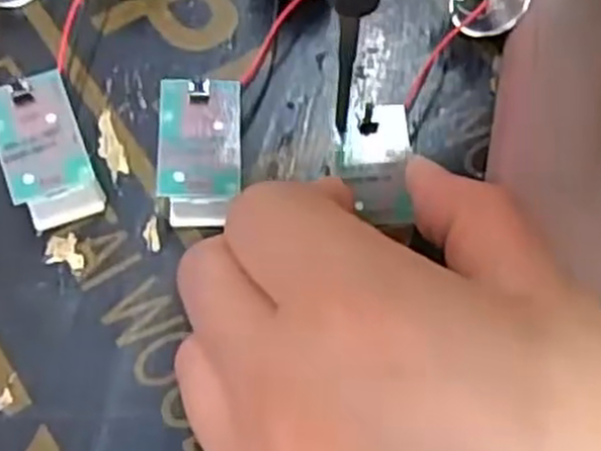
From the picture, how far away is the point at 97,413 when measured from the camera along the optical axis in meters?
0.188

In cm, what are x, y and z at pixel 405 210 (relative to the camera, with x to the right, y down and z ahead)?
(2.5, -0.3, 19.1)

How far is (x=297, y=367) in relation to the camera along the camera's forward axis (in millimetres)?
128

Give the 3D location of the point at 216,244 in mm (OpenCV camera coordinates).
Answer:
(-16, 4, 161)

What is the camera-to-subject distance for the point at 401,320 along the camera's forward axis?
4.93 inches

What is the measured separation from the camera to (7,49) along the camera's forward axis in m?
0.229

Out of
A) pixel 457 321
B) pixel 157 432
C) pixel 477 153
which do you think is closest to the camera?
pixel 457 321

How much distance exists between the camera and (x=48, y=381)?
0.191 meters

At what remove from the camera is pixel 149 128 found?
220mm

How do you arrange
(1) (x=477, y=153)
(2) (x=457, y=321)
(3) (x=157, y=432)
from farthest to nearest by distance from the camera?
(1) (x=477, y=153) → (3) (x=157, y=432) → (2) (x=457, y=321)

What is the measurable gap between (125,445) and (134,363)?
19 mm

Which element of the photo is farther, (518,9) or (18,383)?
(518,9)

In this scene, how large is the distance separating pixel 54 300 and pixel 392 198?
0.277ft

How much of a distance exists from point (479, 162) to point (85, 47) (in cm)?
11.1

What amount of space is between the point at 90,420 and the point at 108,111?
8.2cm

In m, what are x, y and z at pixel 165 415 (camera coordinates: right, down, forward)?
(-0.031, 0.044, 0.186)

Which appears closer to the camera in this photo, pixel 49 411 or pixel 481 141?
pixel 49 411

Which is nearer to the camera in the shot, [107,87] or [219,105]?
[219,105]

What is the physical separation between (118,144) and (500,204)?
0.102m

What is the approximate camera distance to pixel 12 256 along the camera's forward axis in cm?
20.4

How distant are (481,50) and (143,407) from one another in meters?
0.133

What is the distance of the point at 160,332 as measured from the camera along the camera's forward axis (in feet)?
0.641

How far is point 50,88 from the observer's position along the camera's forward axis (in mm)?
207
